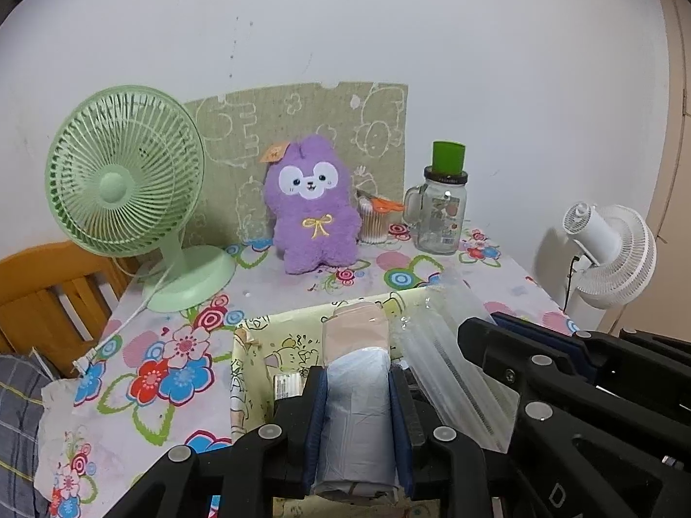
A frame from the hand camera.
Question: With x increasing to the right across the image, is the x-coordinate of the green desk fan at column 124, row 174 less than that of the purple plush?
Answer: yes

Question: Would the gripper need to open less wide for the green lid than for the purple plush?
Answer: yes

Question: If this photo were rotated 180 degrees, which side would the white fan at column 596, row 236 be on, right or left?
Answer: left

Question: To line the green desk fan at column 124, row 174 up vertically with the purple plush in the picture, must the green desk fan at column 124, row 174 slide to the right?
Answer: yes

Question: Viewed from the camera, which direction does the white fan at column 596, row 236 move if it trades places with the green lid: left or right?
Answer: left

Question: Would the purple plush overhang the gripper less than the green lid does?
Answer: no

